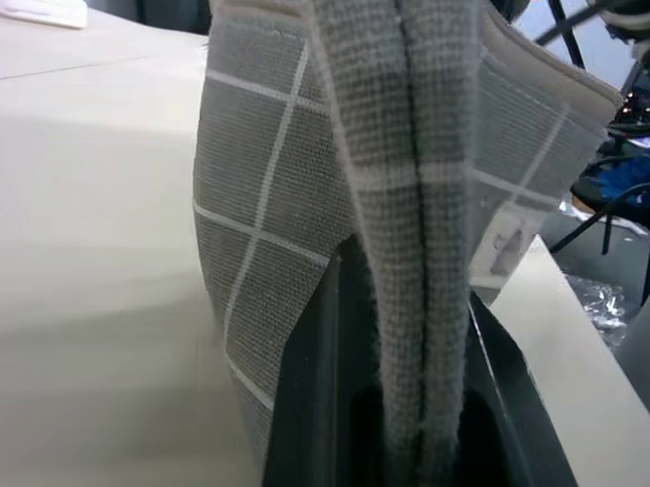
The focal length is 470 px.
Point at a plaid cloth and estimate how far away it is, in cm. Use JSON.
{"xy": [463, 131], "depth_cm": 5.9}
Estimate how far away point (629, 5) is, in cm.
24.5
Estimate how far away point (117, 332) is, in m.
0.16
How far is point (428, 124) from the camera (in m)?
0.06
